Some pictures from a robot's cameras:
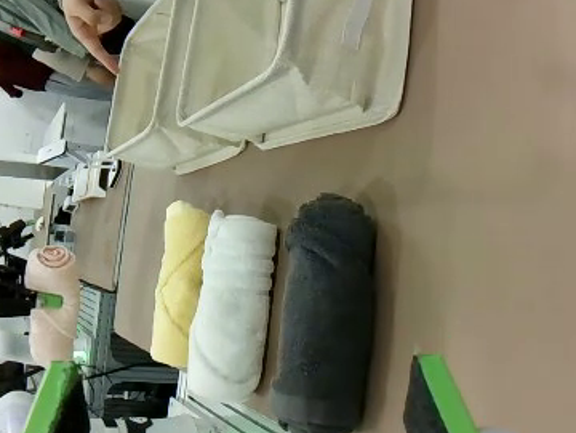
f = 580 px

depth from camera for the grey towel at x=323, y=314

0.468 m

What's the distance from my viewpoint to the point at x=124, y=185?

2.105 m

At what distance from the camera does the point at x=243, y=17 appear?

0.727 m

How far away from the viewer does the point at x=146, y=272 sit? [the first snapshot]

1.087 m

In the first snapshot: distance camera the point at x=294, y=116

0.562 m

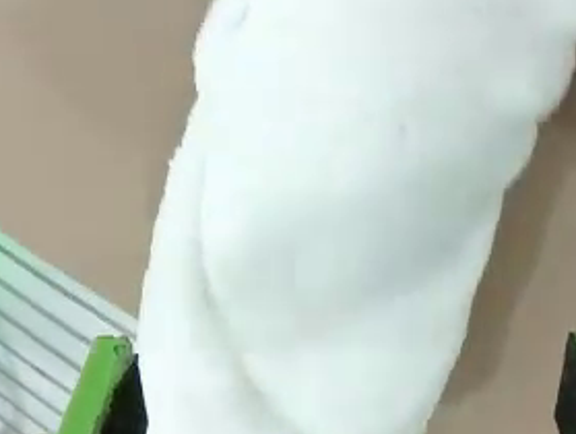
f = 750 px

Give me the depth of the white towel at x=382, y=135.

0.137 m

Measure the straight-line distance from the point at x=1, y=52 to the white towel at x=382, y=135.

0.205 m

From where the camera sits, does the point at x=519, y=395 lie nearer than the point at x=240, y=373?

no

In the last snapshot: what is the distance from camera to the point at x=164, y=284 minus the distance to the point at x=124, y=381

0.040 m

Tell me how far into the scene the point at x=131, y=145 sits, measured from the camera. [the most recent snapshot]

0.263 m

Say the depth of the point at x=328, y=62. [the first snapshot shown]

0.482 m

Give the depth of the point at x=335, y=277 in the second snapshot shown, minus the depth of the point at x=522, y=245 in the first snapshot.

-0.234 m

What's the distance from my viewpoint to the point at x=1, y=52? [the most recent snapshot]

0.284 m

